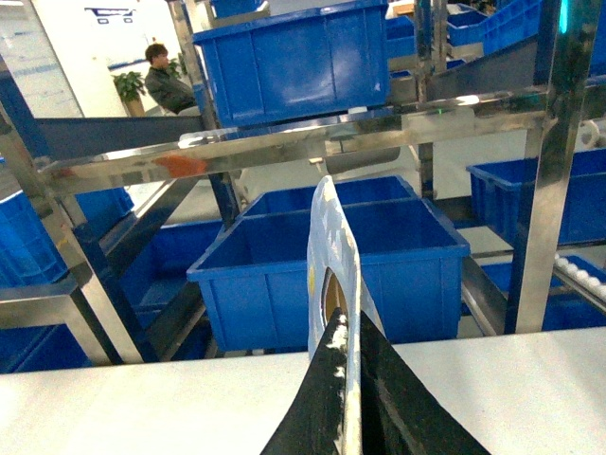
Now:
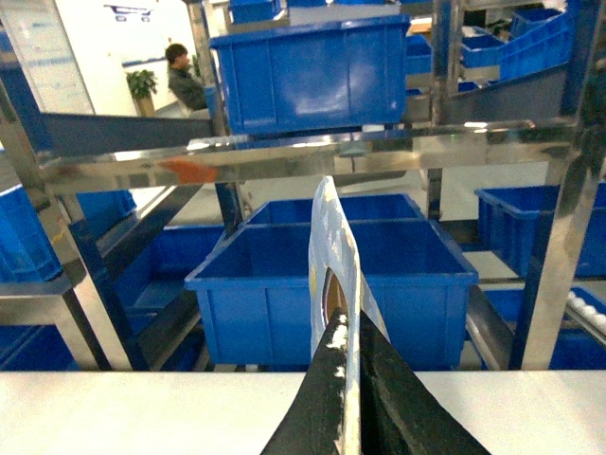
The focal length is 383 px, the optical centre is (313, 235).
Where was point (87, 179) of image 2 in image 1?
[84, 180]
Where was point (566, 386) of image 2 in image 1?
[559, 345]
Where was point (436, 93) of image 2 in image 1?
[421, 73]
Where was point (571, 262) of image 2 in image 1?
[554, 225]
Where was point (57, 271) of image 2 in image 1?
[62, 273]
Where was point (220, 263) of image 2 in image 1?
[220, 254]
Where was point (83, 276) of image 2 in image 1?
[90, 276]
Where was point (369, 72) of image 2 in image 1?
[352, 56]
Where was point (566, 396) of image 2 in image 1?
[559, 355]
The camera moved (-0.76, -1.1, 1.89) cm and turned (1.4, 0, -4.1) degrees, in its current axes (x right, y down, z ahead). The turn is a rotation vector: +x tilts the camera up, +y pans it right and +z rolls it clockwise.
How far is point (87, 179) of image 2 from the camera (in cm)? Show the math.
Same point in image 1: (84, 180)
Lens distortion: small
Corrected for the turn = (84, 180) rotated by (-1.4, 0, 4.1) degrees = (89, 173)
Disparity in y = 173 - 179 = -6 px, too small to triangulate
Estimated depth ≈ 47.6 cm
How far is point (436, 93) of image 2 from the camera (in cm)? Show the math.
Same point in image 1: (421, 73)
Lens distortion: small
Corrected for the turn = (421, 73) rotated by (-1.4, 0, 4.1) degrees = (431, 92)
Disparity in x = 431 - 436 = -5 px, too small to triangulate
Estimated depth ≈ 101.2 cm
